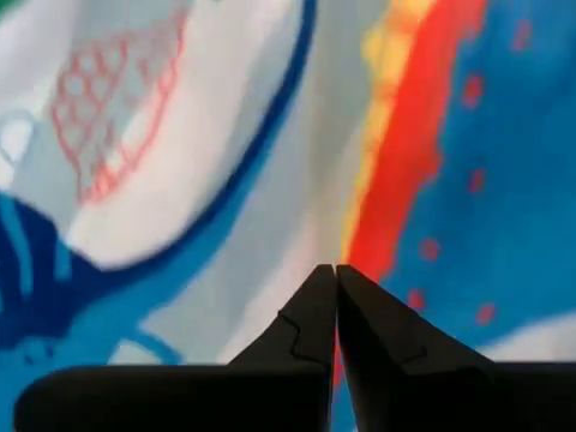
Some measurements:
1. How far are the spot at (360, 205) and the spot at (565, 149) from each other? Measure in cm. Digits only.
7.1
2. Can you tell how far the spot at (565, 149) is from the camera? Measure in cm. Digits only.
12.5
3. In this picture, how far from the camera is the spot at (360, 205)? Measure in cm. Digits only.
14.8
